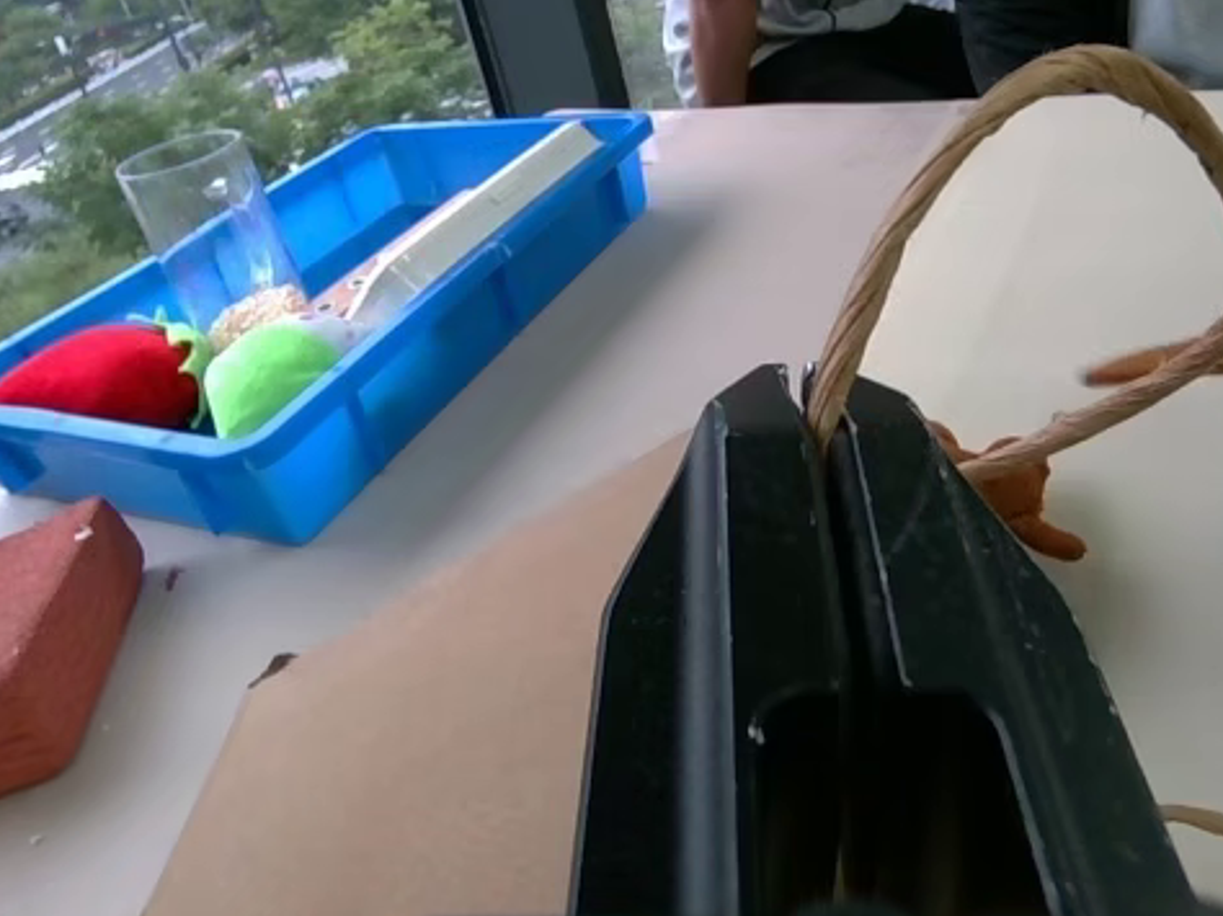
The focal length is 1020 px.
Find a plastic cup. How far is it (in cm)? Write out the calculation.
Location: (194, 192)
Opposite edges: (173, 139), (238, 299)
Size in pixels = √((238 − 173)² + (299 − 139)²) = 173 px
True size ≈ 8.8 cm
Depth = focal length × true size / size in pixels = 1020 × 8.8 / 173 = 51.9 cm
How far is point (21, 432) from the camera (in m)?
0.428
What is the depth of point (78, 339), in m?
0.485
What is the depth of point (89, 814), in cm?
31.9
